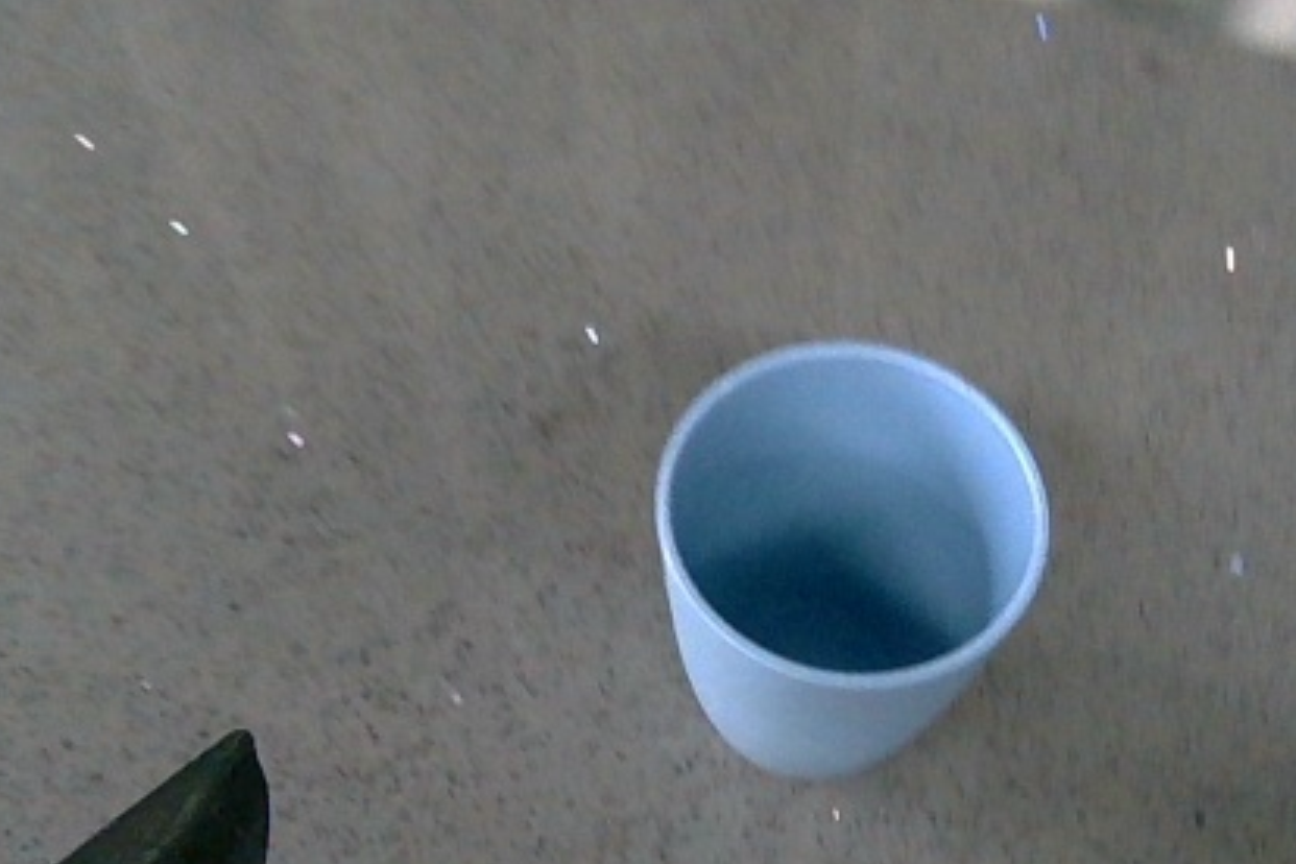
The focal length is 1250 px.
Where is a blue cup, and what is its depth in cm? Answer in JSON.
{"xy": [853, 505], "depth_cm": 31.1}
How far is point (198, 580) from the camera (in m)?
0.358
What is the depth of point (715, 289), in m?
0.415
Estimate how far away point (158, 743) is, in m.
0.333
